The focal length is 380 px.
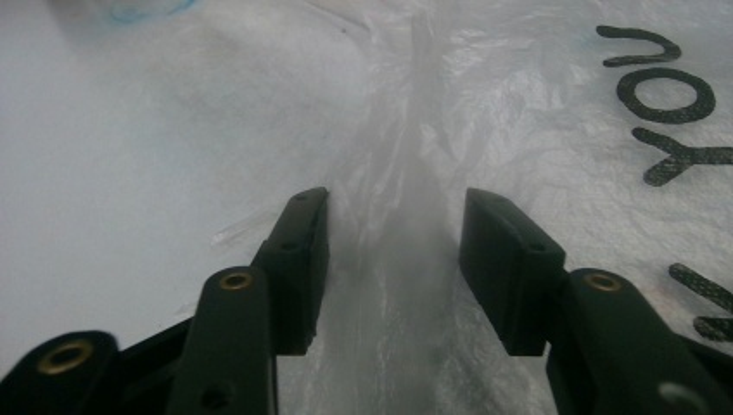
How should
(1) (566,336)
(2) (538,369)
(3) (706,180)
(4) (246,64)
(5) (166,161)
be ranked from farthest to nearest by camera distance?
(4) (246,64)
(5) (166,161)
(3) (706,180)
(2) (538,369)
(1) (566,336)

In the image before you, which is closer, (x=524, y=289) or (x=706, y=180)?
(x=524, y=289)

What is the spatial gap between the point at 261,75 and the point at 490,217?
11.9 cm

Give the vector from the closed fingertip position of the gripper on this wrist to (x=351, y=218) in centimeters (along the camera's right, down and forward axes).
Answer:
(-1.3, -0.3, -0.8)

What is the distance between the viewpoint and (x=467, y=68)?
145 mm

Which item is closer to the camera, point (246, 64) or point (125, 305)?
point (125, 305)

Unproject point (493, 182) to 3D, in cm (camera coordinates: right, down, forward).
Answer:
(4.0, -0.8, 11.7)

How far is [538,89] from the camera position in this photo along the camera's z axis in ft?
0.44

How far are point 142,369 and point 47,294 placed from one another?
80mm

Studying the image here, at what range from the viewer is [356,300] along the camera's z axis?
0.303 ft

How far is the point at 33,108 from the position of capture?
160 mm

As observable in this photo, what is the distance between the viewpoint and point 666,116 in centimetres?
12.3

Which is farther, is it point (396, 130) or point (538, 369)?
point (396, 130)

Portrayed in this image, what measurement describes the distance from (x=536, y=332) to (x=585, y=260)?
44 mm

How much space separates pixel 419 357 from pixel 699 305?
7.1 cm

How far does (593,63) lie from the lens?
0.455 ft

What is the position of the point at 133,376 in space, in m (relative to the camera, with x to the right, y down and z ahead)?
(-0.038, 0.028, 0.061)

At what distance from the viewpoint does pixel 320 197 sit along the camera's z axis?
0.313 feet

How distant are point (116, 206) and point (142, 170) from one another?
1.6cm

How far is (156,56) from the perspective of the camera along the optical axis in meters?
0.17

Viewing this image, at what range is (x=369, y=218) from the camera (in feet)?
0.34

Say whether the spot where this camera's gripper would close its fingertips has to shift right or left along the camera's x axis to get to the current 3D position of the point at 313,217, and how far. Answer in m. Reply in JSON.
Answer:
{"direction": "left", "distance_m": 0.020}

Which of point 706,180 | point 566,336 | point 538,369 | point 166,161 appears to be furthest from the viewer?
point 166,161

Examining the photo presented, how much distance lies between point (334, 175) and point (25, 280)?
0.10 m

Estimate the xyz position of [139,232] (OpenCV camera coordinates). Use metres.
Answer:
(-0.074, 0.008, 0.123)

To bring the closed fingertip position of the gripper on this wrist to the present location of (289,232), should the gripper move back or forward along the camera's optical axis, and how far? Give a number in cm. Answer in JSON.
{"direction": "back", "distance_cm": 3.5}

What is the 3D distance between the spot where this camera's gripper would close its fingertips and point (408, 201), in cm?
1.0
